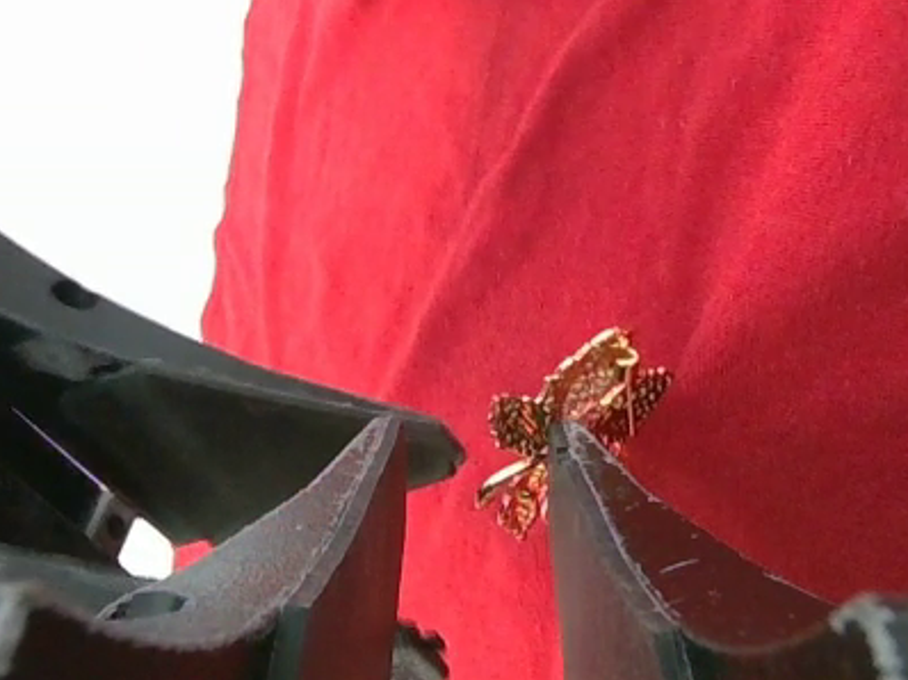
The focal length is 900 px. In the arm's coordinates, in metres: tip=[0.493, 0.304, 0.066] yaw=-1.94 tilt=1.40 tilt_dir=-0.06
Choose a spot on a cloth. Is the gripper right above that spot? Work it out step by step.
Cloth: at (884, 192)
Where the gripper would land: (505, 438)
Offset right in the image: about 0.056 m
Offset up in the image: about 0.029 m
Image right, in the arm's axes = (cos(yaw), sin(yaw)) = (cos(-1.94), sin(-1.94)) = (-0.361, -0.933)
Image up, in the arm's axes = (-sin(yaw), cos(yaw)) = (0.933, -0.361)
Move = offset right * image right + offset up * image up = 0.056 * (-0.361, -0.933) + 0.029 * (0.933, -0.361) = (0.007, -0.063) m
Goal = tip + move = (0.493, 0.304) + (0.007, -0.063) = (0.500, 0.241) m
Distance to move = sqrt(0.007^2 + (-0.063)^2) = 0.063 m
Lined up (within 0.02 m)? 0.063 >= 0.02, so no
